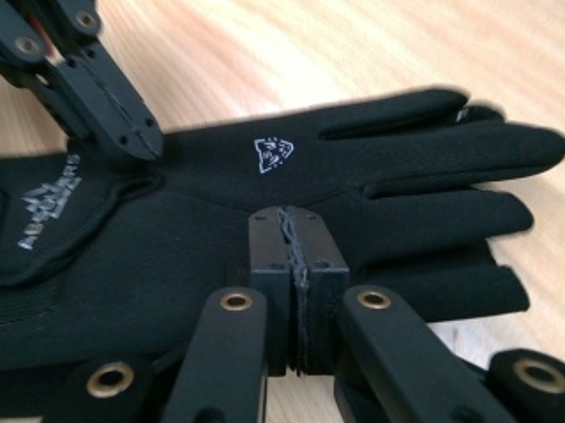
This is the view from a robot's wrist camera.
Q: How far into the scene is the glove located at (x=168, y=256), counting from the camera, in cm? Format: JSON
A: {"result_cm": 12.9}
Q: Check if the spot at pixel (x=276, y=404) is closer to camera than the spot at pixel (x=507, y=221). Format: JSON
A: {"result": true}
